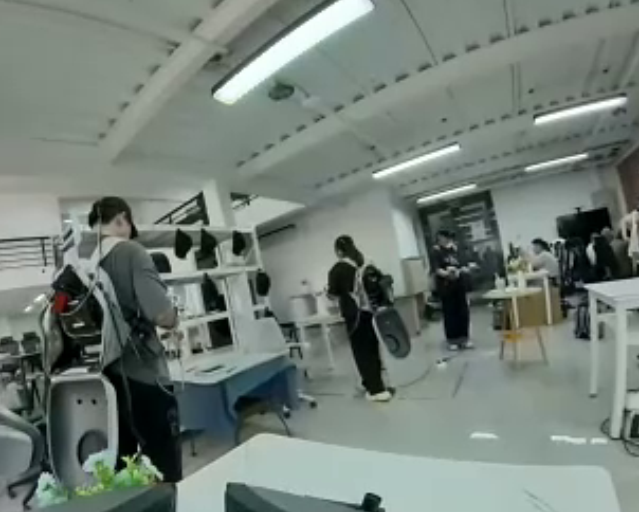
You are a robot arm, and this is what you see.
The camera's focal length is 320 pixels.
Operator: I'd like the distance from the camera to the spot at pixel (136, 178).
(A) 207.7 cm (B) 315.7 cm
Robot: (B) 315.7 cm
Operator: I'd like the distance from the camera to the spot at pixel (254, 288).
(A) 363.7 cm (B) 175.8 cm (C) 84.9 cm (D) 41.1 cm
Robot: (A) 363.7 cm
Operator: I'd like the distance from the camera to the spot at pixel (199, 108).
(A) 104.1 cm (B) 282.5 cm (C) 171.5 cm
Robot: (B) 282.5 cm
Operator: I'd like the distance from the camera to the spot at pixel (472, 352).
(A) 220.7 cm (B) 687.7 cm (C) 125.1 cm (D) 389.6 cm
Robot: (D) 389.6 cm
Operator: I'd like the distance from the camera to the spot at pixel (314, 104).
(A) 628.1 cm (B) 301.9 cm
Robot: (B) 301.9 cm
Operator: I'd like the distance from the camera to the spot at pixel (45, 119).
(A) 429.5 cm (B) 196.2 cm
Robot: (B) 196.2 cm
